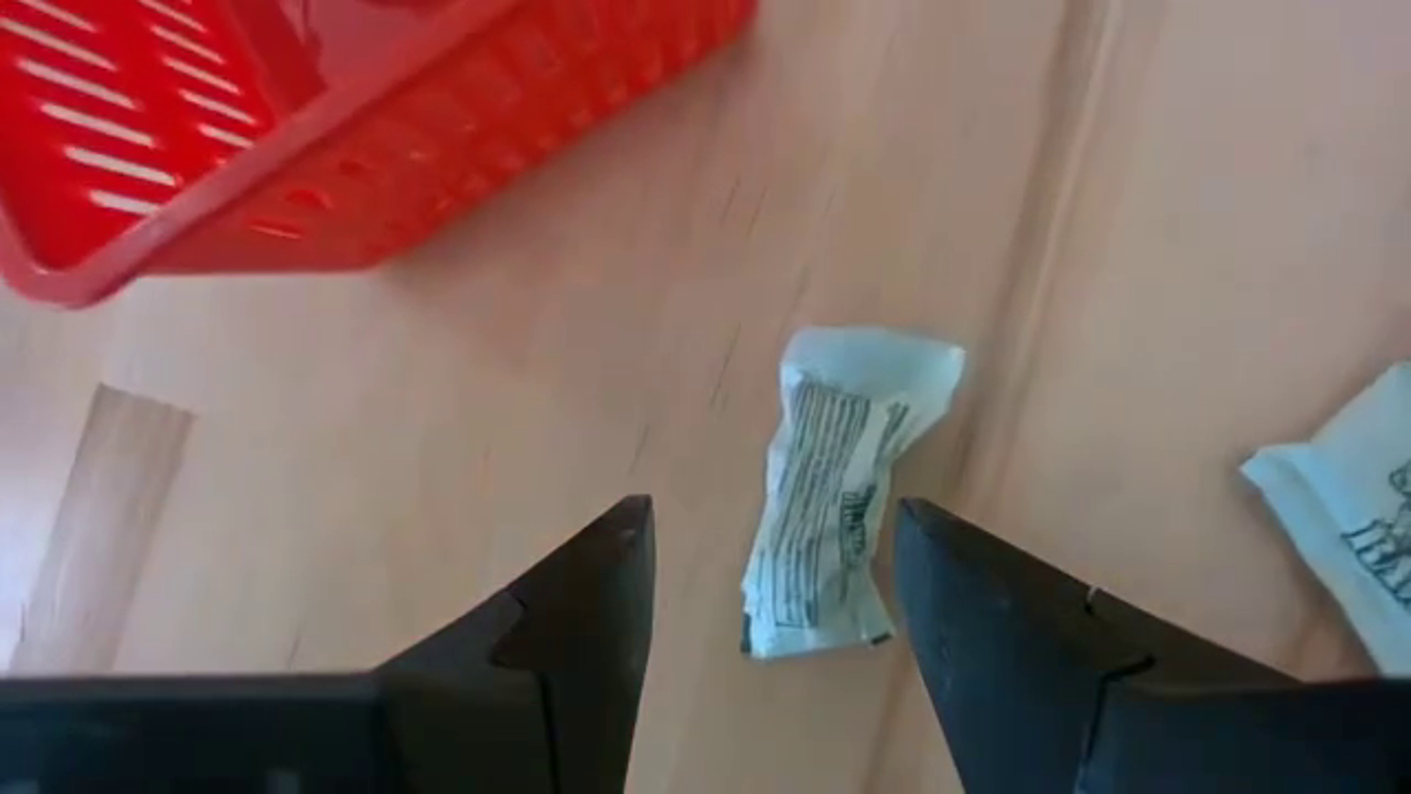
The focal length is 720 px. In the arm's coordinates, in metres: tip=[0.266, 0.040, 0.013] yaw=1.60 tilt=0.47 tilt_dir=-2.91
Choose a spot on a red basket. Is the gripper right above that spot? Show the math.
Red basket: at (360, 144)
Where the gripper would land: (779, 523)
Error right in the picture: about -0.047 m
Error up in the picture: about 0.045 m
Picture right, in the arm's axes = (cos(yaw), sin(yaw)) = (cos(1.60), sin(1.60)) = (-0.029, 1.000)
Picture up, in the arm's axes = (-sin(yaw), cos(yaw)) = (-1.000, -0.029)
Move = error right * picture right + error up * picture up = -0.047 * (-0.029, 1.000) + 0.045 * (-1.000, -0.029) = (-0.044, -0.048) m
New position = tip + move = (0.266, 0.040) + (-0.044, -0.048) = (0.222, -0.008) m
Distance to move = sqrt((-0.044)^2 + (-0.048)^2) = 0.065 m
Lined up (within 0.02 m)? 0.065 >= 0.02, so no
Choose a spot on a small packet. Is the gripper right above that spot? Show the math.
Small packet: at (869, 378)
Where the gripper would land: (779, 523)
Error right in the picture: about 0.016 m
Error up in the picture: about 0.025 m
Picture right, in the arm's axes = (cos(yaw), sin(yaw)) = (cos(1.60), sin(1.60)) = (-0.029, 1.000)
Picture up, in the arm's axes = (-sin(yaw), cos(yaw)) = (-1.000, -0.029)
Move = error right * picture right + error up * picture up = 0.016 * (-0.029, 1.000) + 0.025 * (-1.000, -0.029) = (-0.025, 0.015) m
New position = tip + move = (0.266, 0.040) + (-0.025, 0.015) = (0.241, 0.055) m
Distance to move = sqrt((-0.025)^2 + 0.015^2) = 0.029 m
Lined up (within 0.02 m)? 0.029 >= 0.02, so no
